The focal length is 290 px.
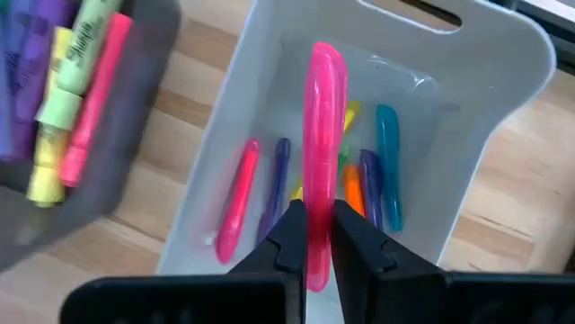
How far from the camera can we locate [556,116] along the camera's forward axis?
0.20m

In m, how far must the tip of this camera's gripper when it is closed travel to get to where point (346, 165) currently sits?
0.10

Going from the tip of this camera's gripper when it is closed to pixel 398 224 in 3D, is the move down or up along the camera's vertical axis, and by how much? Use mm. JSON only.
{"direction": "down", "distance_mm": 25}

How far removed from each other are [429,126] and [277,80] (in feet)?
0.37

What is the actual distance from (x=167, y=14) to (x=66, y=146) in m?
0.11

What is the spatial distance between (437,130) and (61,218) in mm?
266

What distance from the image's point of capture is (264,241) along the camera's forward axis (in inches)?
2.86

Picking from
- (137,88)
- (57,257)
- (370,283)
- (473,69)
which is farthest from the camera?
(57,257)

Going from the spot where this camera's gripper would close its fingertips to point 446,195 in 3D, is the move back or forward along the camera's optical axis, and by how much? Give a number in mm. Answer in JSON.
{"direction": "forward", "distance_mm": 61}

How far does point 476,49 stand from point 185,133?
190mm

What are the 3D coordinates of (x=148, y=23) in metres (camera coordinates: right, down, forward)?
(-0.100, -0.096, 0.199)

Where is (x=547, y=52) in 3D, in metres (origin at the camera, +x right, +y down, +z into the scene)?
(0.112, -0.049, 0.127)

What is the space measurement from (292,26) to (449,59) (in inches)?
3.87

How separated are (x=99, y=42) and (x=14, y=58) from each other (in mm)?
54

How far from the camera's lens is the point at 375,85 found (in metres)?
0.20

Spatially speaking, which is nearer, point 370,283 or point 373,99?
point 370,283

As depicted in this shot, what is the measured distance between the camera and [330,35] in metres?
0.20

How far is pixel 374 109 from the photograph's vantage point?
20.5cm

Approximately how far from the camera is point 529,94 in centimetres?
13.6

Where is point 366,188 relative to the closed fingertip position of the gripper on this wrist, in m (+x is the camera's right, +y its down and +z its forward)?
(0.041, -0.001, 0.095)

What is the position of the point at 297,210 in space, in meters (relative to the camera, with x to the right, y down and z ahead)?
(0.001, 0.015, 0.094)

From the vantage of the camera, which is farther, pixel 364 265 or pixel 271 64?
pixel 271 64

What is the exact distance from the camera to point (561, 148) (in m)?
0.20

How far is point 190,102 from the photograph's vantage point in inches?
8.28

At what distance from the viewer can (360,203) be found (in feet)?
0.67

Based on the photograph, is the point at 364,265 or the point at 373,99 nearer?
the point at 364,265

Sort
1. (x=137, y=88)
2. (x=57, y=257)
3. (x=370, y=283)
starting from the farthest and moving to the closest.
(x=57, y=257), (x=137, y=88), (x=370, y=283)
